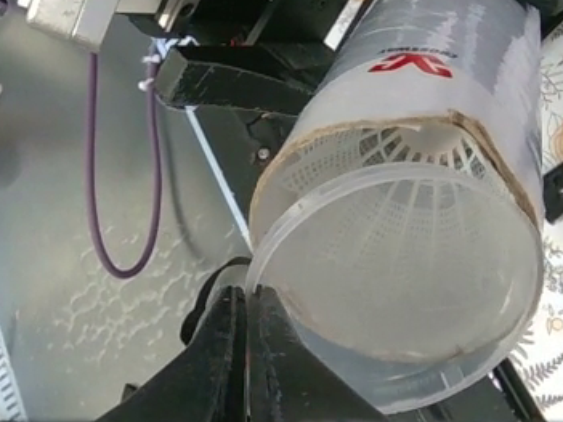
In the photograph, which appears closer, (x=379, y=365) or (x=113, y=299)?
(x=379, y=365)

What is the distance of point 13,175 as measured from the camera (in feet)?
2.509

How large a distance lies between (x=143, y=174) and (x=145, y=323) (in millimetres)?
139

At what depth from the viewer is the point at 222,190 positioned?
598mm

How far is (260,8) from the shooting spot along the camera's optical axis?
0.927 feet

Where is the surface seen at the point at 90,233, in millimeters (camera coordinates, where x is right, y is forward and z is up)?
(-182, 650, -21)

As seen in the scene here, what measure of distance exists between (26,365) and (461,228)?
669mm

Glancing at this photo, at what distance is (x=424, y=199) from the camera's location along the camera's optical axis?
14.9cm

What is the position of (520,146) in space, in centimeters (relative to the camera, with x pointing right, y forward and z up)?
(5.4, 15.9, 1.5)

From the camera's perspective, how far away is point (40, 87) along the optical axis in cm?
75.2

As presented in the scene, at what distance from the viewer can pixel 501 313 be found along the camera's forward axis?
6.13 inches

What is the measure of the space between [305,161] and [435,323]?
0.048 m

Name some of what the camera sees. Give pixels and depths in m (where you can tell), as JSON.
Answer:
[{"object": "clear cap", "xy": [400, 284]}, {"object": "white shuttlecock", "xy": [400, 164], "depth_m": 0.145}]

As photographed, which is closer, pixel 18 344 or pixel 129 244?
pixel 129 244

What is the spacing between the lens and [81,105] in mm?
711

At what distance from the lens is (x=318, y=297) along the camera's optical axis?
0.521 ft

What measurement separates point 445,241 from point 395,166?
2.2cm

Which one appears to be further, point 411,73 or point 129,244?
point 129,244
